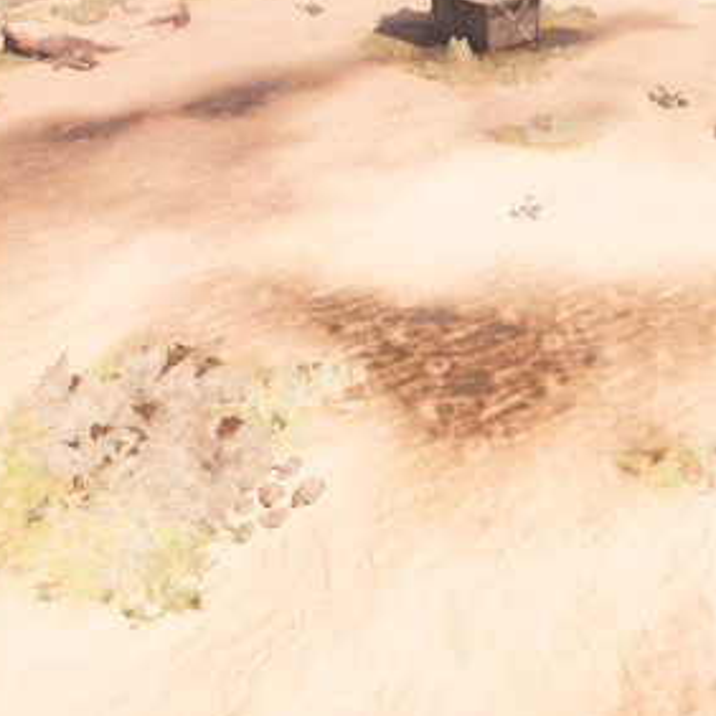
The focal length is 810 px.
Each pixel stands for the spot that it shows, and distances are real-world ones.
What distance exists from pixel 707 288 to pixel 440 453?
3.18m

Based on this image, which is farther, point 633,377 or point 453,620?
point 633,377

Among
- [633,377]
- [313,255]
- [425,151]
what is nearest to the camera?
[633,377]

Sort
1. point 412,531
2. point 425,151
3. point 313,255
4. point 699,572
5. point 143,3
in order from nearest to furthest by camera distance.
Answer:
point 699,572
point 412,531
point 313,255
point 425,151
point 143,3

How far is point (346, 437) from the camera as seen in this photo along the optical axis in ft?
19.7

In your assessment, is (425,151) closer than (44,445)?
No

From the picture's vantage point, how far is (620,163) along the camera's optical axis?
9.21m

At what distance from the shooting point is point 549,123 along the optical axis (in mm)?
10148

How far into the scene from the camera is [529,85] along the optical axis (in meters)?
11.6

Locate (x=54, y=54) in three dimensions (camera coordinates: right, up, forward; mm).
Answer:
(-4532, 4773, 13708)

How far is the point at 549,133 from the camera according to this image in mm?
9896

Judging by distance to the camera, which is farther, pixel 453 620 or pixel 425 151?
pixel 425 151

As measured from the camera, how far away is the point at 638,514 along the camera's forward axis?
507 centimetres

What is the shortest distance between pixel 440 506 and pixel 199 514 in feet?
4.91

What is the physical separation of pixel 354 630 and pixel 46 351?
384 cm

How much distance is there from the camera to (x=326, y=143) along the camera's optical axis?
34.5 ft

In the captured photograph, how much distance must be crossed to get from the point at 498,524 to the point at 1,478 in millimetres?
3354

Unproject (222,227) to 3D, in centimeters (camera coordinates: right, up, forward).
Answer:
(-130, 137, 880)

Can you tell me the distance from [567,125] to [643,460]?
19.8 ft

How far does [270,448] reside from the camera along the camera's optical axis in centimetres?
572

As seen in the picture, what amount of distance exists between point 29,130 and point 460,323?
725cm

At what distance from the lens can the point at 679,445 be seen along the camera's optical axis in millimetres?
5472

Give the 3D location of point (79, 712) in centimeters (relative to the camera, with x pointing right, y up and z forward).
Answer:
(-134, -179, 470)
